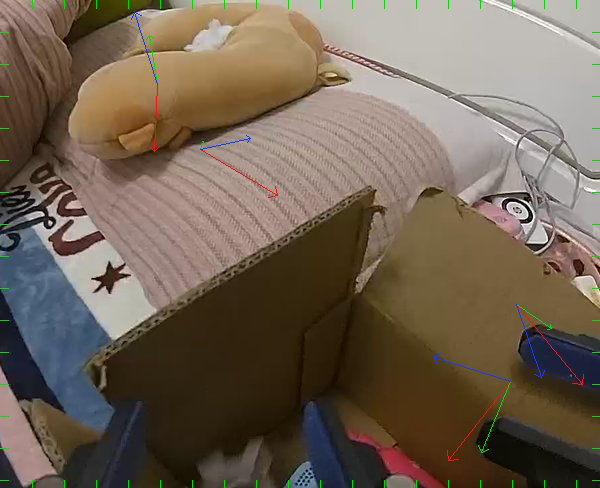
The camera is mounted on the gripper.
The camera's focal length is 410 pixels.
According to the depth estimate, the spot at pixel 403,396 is 23 centimetres from the camera.
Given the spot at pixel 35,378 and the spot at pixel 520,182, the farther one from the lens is the spot at pixel 520,182.
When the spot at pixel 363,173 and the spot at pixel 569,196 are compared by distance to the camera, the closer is the spot at pixel 363,173.
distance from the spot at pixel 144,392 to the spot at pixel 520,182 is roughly 48 centimetres
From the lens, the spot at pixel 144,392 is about 13 centimetres away.
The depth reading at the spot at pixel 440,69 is 51 centimetres.
